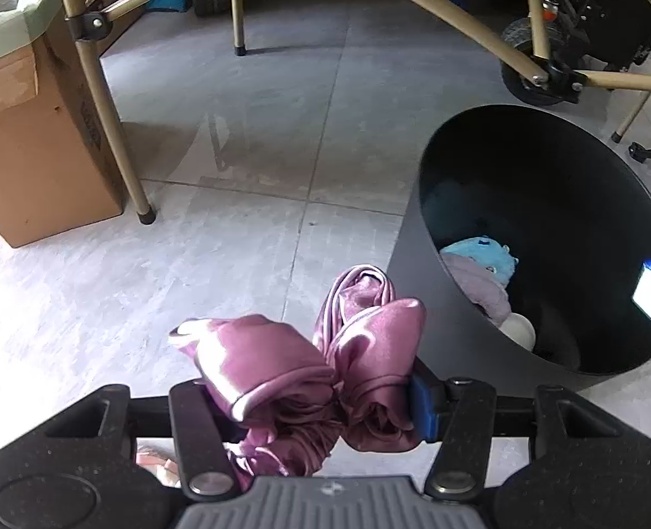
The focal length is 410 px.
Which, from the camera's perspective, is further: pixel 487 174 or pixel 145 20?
pixel 145 20

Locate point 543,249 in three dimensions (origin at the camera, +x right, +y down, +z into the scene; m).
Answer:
(0.232, -0.016, 0.398)

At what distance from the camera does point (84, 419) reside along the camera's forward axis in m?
0.077

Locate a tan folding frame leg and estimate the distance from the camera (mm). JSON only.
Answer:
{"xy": [110, 113], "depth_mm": 373}

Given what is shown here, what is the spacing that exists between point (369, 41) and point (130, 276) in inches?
26.46

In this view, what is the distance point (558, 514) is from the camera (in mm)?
46

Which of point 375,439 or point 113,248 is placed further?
point 113,248

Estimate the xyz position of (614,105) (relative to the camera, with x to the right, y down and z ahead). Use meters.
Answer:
(0.718, -0.397, 0.790)

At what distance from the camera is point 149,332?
1.522 feet

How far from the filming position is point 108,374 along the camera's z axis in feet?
1.422

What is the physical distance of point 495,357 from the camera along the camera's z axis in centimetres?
21.6

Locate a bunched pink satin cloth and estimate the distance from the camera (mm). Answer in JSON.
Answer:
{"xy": [315, 362], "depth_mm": 100}

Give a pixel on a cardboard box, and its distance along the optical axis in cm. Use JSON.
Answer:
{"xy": [27, 157], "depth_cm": 38.9}

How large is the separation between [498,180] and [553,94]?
115 millimetres

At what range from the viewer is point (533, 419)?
0.278ft

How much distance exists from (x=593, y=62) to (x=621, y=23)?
363 millimetres

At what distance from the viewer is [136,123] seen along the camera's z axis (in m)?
0.636

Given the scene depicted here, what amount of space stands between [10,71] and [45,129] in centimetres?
9.7

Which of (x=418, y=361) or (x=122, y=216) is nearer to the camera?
(x=418, y=361)

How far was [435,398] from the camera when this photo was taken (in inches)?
3.99
